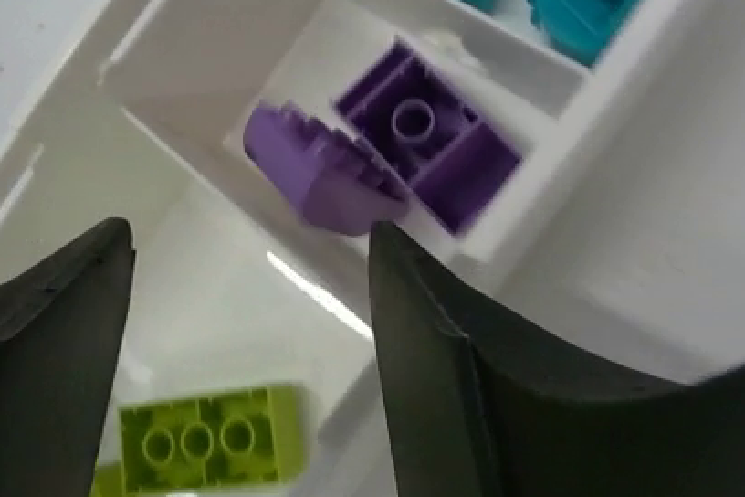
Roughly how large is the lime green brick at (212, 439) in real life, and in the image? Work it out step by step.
True size: about 6.6 cm
Edges: (122, 449), (302, 431)
Size in the image = sqrt((302 - 122)^2 + (449 - 431)^2) = 181 px
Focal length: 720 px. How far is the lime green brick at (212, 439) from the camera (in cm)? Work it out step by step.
Depth = focal length * true size / size in the image = 720 * 6.6 / 181 = 26.3 cm
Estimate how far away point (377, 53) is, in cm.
27.7
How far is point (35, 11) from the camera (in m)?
0.374
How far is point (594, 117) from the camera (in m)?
0.152
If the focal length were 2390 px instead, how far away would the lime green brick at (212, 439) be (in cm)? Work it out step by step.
Depth = focal length * true size / size in the image = 2390 * 6.6 / 181 = 87.1 cm
